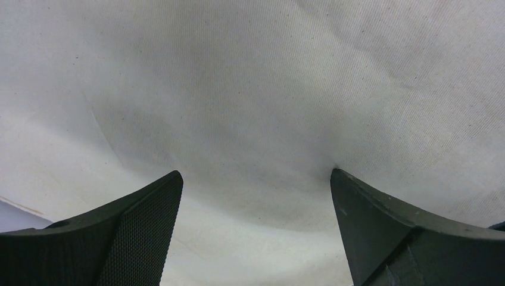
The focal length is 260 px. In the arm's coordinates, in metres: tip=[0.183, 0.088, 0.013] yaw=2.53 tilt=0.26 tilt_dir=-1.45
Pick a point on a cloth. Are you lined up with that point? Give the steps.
Cloth: at (248, 93)
Where the gripper would land: (255, 166)
Error right in the picture ≈ -0.004 m
Error up in the picture ≈ 0.049 m
Picture right, in the arm's axes = (cos(yaw), sin(yaw)) = (cos(2.53), sin(2.53)) = (-0.819, 0.574)
Picture up, in the arm's axes = (-sin(yaw), cos(yaw)) = (-0.574, -0.819)
Move = error right × picture right + error up × picture up = -0.004 × (-0.819, 0.574) + 0.049 × (-0.574, -0.819) = (-0.025, -0.042) m
Target = tip + move = (0.183, 0.088) + (-0.025, -0.042) = (0.158, 0.046) m
Length of the move = √((-0.025)² + (-0.042)²) = 0.049 m
Lined up (within 0.02 m)? 0.049 ≥ 0.02, so no
